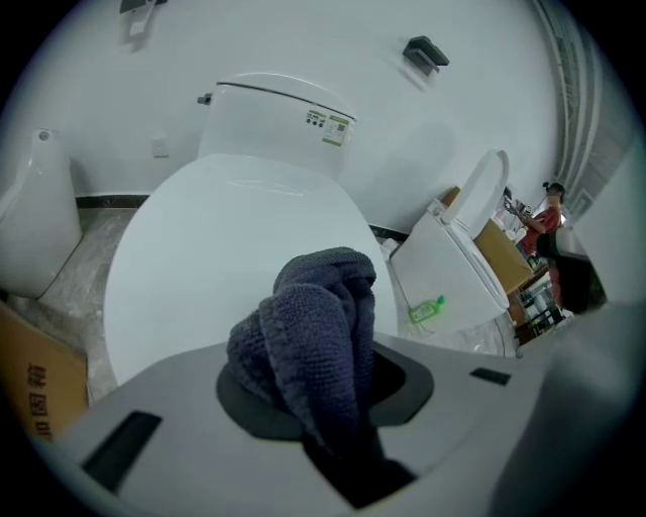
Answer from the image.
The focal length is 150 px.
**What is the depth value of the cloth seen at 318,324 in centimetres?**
I'd say 5.5 centimeters.

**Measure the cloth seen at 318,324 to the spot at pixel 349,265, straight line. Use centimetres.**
Somewhere around 4.6 centimeters.

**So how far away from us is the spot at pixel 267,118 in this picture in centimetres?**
Depth: 27.1 centimeters.

